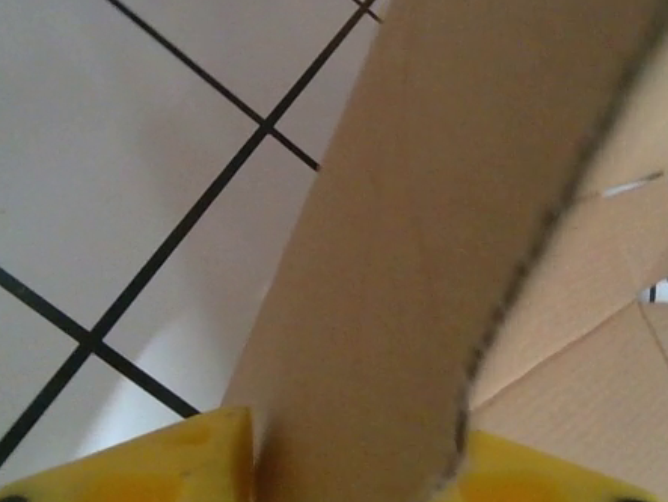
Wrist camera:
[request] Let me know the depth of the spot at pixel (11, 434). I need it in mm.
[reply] 137 mm
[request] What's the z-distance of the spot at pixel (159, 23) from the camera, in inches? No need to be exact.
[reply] 8 in
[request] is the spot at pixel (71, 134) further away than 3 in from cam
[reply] yes
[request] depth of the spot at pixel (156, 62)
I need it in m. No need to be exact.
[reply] 0.20 m
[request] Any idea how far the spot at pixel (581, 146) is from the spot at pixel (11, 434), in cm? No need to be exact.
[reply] 14 cm
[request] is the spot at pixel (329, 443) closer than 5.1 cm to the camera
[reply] no
